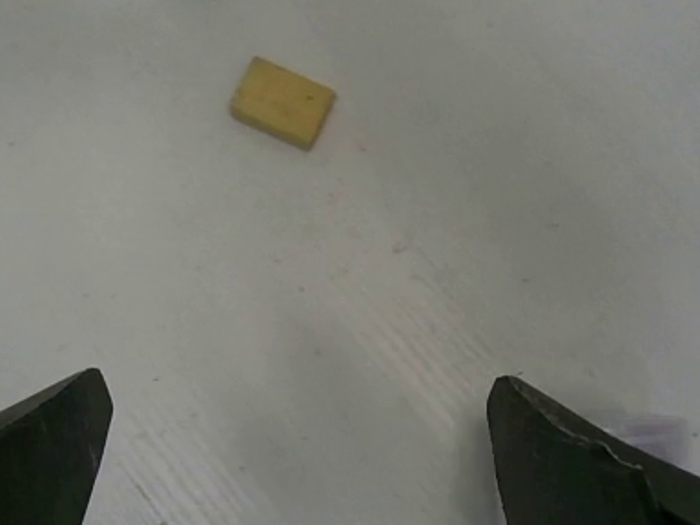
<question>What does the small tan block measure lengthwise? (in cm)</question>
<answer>Probably 3.4 cm.</answer>
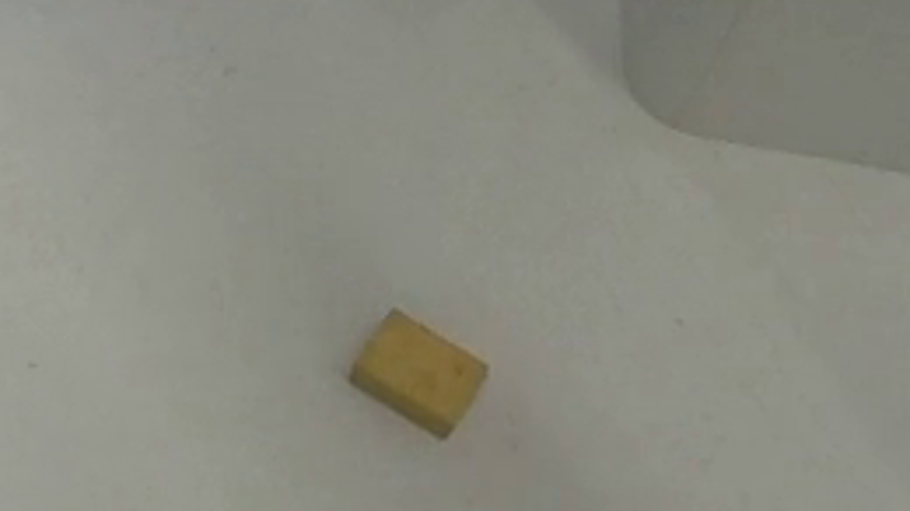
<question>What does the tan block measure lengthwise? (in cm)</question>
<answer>Probably 3.5 cm.</answer>
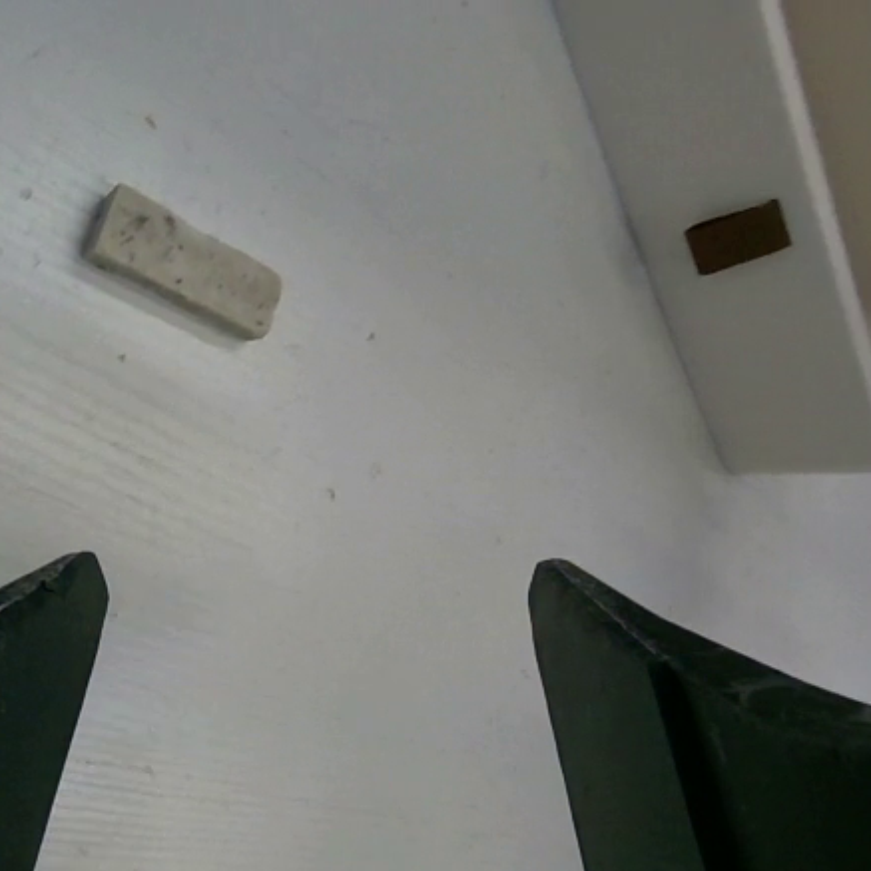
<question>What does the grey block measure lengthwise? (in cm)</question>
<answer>Probably 5.5 cm.</answer>
